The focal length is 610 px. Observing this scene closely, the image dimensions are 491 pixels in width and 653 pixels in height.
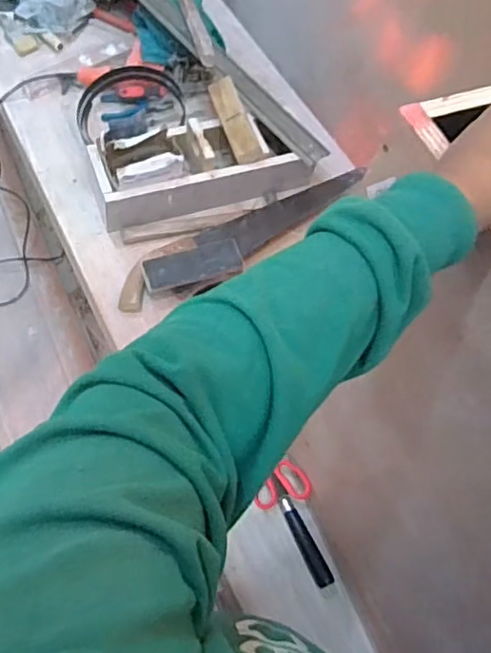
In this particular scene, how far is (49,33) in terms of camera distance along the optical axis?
1.262 meters

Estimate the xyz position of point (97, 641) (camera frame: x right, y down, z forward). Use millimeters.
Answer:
(-44, 90, 178)

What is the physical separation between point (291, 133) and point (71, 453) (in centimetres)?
96.1

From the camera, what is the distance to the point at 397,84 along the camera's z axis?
1198 mm

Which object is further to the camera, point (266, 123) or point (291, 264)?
point (266, 123)

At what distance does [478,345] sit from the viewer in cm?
48.7

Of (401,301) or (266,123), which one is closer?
(401,301)

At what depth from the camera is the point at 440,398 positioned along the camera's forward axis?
54.9 centimetres

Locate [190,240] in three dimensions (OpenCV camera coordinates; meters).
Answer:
(-0.103, -0.156, 1.091)

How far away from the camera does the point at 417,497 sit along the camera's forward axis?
2.101 feet

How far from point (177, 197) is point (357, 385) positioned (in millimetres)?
549

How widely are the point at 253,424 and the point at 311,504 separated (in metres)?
0.601

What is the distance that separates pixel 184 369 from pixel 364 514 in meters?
0.524

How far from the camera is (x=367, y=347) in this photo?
0.398 meters

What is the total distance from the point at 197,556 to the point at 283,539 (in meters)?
0.695

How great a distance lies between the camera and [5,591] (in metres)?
0.180

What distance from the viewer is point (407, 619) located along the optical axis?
75.1 cm

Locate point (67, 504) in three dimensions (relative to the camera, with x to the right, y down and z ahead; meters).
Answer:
(-0.067, 0.065, 0.224)

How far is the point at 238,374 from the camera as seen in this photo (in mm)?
334

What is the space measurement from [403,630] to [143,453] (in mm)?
610
